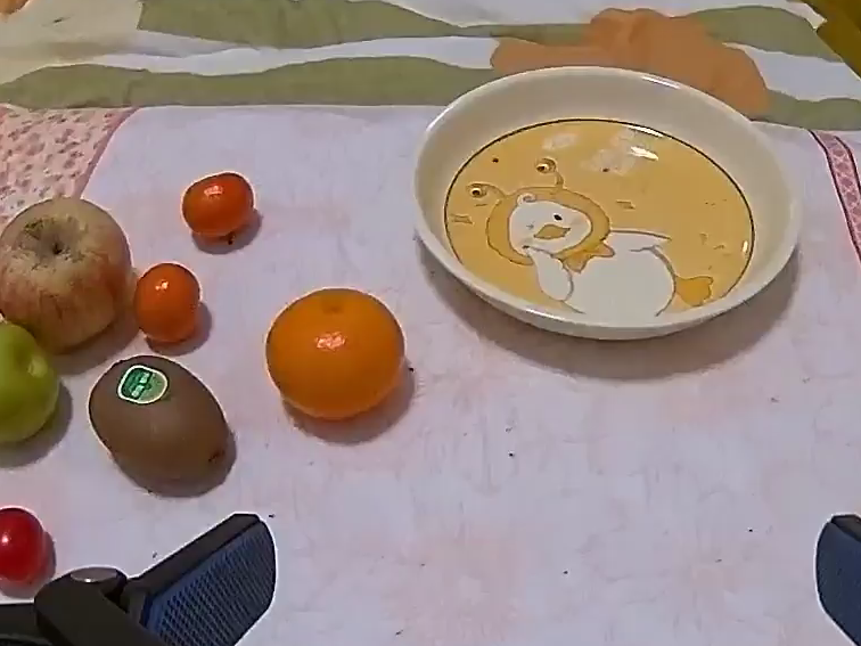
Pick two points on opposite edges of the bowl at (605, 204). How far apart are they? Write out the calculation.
Real size ≈ 19.4 cm
Opposite edges: (416, 203), (797, 203)
Size in the image = 797 - 416 = 381 px
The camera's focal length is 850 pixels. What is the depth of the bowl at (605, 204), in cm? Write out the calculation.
Depth = focal length · real size / size in the image = 850 · 19.4 / 381 = 43.3 cm
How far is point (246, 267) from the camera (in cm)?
42.0
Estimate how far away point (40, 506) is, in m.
0.324
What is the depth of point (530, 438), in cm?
36.2
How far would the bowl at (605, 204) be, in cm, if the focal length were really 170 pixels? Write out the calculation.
Depth = focal length · real size / size in the image = 170 · 19.4 / 381 = 8.7 cm
